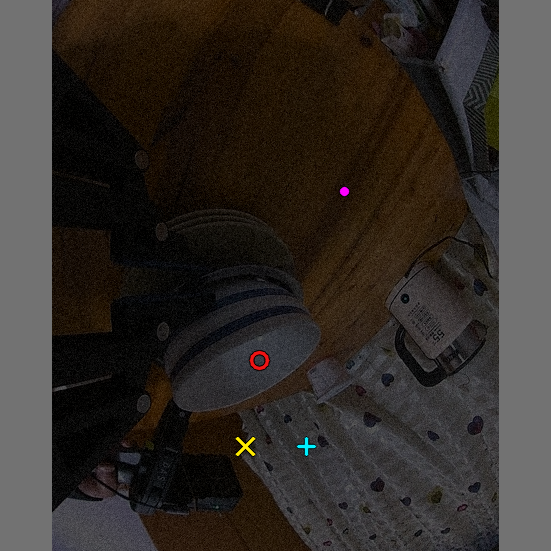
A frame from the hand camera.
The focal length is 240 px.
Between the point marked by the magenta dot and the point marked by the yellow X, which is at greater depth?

The point marked by the yellow X sits farther back.

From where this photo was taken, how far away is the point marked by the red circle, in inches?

Somewhere near 7.3 inches.

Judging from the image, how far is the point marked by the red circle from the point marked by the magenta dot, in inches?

Roughly 6.9 inches in a straight line.

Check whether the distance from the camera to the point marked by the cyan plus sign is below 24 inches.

no

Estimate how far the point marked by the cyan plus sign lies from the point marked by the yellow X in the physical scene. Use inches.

They're about 13.6 inches apart.

